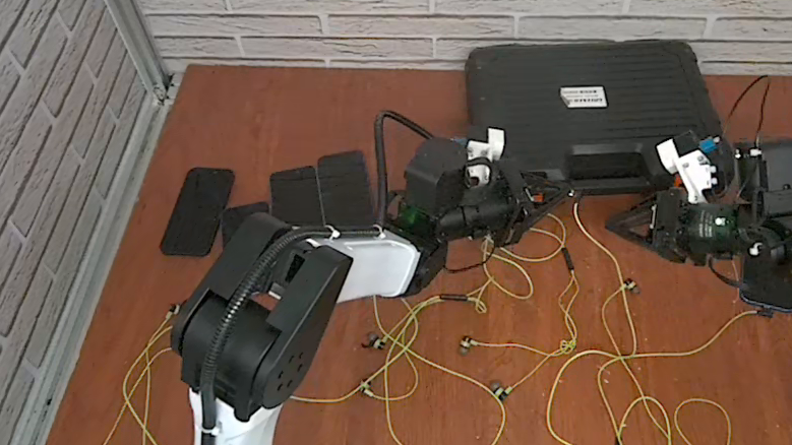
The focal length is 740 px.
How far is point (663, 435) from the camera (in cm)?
86.8
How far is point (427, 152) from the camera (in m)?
0.79
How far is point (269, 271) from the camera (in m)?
0.60
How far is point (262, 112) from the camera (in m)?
1.19
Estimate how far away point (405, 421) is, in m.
0.88
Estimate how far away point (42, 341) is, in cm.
95.5
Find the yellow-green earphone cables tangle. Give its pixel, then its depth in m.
(557, 314), 0.968 m
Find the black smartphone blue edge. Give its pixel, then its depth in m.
(774, 272), 0.710 m
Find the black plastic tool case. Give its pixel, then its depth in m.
(574, 112), 1.105 m
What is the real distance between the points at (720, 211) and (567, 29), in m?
0.50
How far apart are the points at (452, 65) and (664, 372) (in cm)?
59.7
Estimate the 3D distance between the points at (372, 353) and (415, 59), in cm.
52.0
